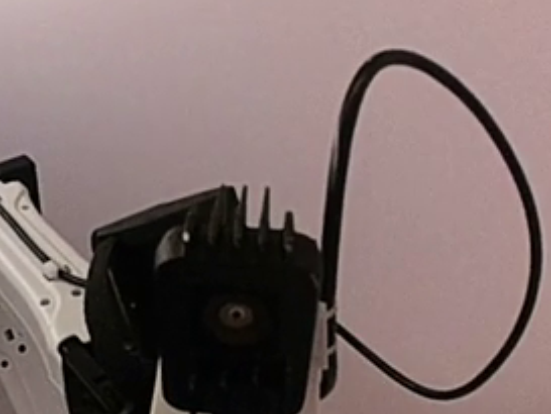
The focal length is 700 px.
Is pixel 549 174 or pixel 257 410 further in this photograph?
pixel 549 174

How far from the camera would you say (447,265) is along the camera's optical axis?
71.7 cm

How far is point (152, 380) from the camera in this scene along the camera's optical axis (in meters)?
0.29

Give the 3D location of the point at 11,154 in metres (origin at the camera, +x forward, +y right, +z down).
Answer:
(0.704, -0.279, -0.060)

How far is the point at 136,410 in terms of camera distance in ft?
0.95

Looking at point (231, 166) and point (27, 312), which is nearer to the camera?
point (27, 312)

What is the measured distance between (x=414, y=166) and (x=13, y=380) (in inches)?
17.20

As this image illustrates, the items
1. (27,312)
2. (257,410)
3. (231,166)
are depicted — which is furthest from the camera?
(231,166)

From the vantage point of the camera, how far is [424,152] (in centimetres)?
70.0

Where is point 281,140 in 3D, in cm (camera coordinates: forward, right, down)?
(69.9, 0.7, -6.7)

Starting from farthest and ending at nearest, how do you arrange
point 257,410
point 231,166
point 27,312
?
point 231,166 → point 27,312 → point 257,410

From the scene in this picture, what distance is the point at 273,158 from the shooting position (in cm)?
70.2

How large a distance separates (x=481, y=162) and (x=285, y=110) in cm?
20.8

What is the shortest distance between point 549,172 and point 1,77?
588 millimetres

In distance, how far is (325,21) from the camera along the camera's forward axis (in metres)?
0.68

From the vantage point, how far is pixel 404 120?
2.282 ft

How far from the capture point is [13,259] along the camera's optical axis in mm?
386

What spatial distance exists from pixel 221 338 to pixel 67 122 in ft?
1.95

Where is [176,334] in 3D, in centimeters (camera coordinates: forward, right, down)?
(15.7, -2.3, 2.9)

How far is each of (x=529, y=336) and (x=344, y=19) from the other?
1.273 ft

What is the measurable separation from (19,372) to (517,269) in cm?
51.3

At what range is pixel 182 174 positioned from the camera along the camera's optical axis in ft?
2.32
